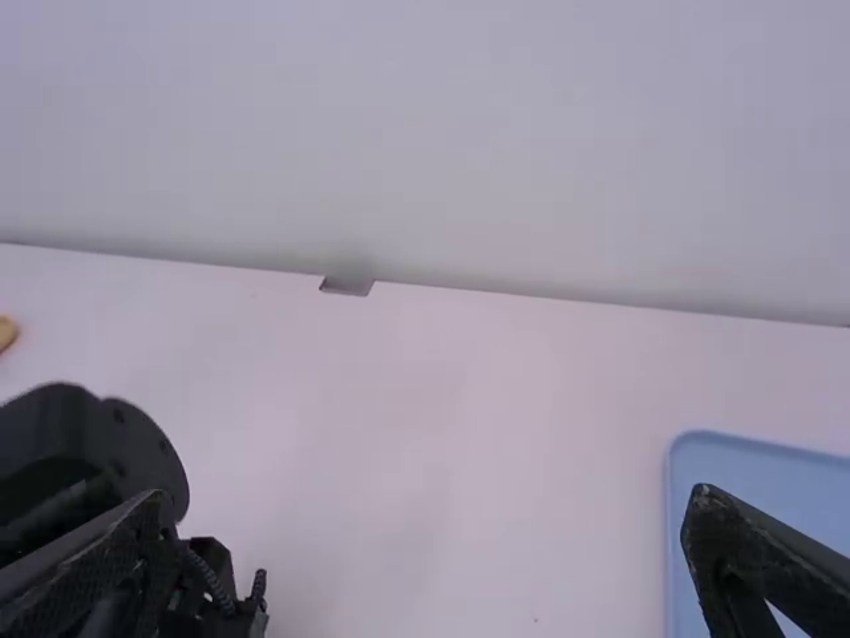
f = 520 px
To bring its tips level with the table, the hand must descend 12 inches.
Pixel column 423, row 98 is 8 inches above the table.
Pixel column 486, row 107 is 8 inches above the table.
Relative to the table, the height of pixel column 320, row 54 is 10 inches.
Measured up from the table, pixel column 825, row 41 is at 10 inches.
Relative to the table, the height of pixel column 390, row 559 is 0 inches.
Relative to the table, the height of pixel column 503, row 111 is 8 inches.
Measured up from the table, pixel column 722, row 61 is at 10 inches.
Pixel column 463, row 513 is 0 inches above the table.
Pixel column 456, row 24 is 11 inches above the table.
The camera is 16 inches above the table.
